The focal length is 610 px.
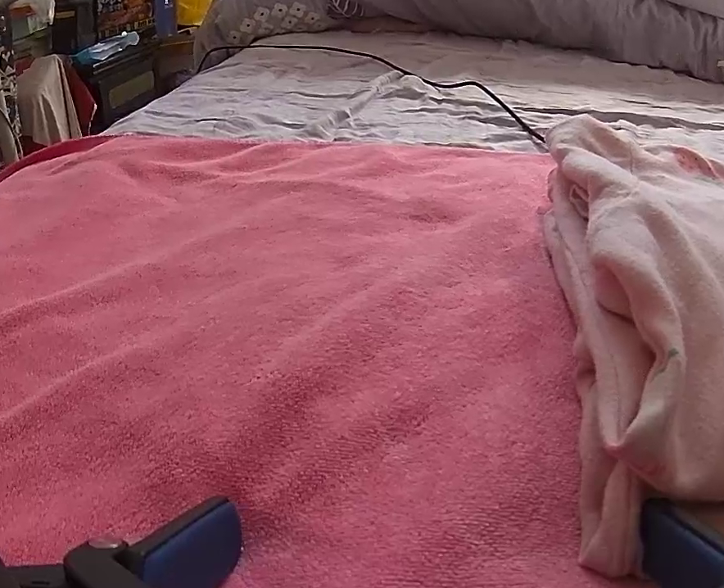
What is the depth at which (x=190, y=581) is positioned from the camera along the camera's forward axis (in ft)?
0.359

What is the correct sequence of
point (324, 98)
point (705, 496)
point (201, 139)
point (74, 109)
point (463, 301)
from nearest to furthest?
point (705, 496) → point (463, 301) → point (201, 139) → point (324, 98) → point (74, 109)

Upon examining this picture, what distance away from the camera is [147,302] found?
23.4 centimetres

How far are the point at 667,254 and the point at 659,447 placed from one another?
7.0cm

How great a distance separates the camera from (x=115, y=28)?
1.651 meters

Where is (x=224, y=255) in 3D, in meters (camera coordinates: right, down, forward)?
(-0.061, -0.018, 0.268)

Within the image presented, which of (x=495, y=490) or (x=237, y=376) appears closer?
(x=495, y=490)

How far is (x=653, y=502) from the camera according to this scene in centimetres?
12.0

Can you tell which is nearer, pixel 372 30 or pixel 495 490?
pixel 495 490

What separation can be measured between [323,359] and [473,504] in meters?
0.074

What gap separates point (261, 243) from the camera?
0.277 meters

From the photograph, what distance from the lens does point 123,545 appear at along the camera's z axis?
0.096m

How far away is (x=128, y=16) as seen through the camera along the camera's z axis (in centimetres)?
167.2

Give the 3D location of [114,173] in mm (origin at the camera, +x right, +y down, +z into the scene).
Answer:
(-153, -76, 352)

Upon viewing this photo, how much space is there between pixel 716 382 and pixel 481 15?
2.725 ft

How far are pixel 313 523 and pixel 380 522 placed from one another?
1.6cm

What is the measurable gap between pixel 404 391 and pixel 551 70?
0.639 metres

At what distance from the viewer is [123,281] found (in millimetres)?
246

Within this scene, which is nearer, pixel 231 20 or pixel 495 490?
pixel 495 490

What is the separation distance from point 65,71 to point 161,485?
5.406 feet

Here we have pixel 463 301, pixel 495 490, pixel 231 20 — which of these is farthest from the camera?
pixel 231 20

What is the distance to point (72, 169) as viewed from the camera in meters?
0.363

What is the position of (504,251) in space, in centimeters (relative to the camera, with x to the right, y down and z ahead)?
(6.3, -1.9, 26.8)
